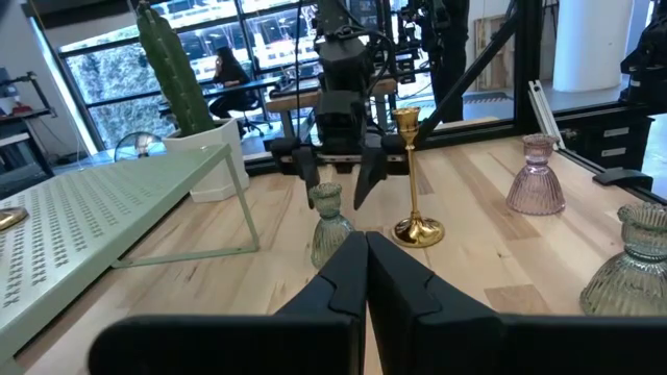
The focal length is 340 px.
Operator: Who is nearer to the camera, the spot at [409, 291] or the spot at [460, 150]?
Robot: The spot at [409, 291]
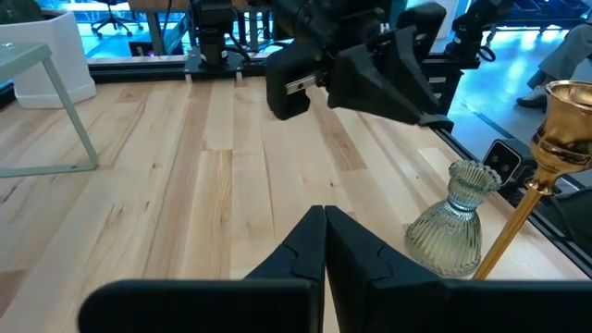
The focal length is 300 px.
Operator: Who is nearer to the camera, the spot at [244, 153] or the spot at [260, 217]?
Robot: The spot at [260, 217]
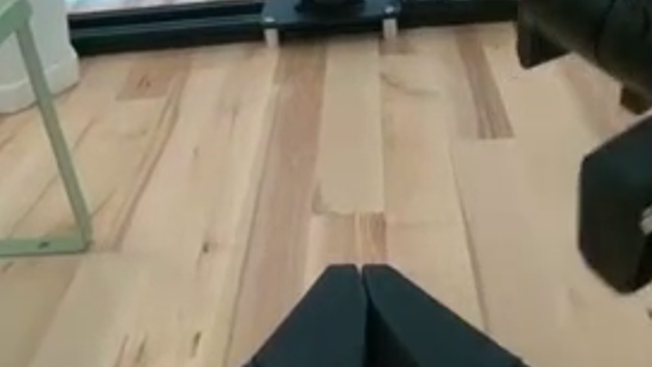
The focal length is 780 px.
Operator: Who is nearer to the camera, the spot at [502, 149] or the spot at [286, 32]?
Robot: The spot at [502, 149]
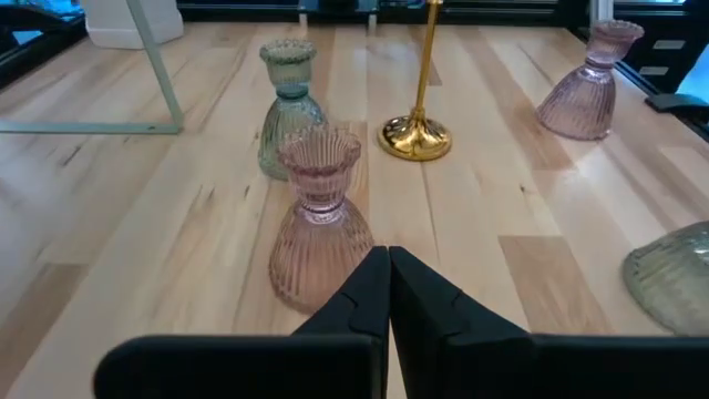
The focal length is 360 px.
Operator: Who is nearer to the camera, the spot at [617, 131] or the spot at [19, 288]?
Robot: The spot at [19, 288]
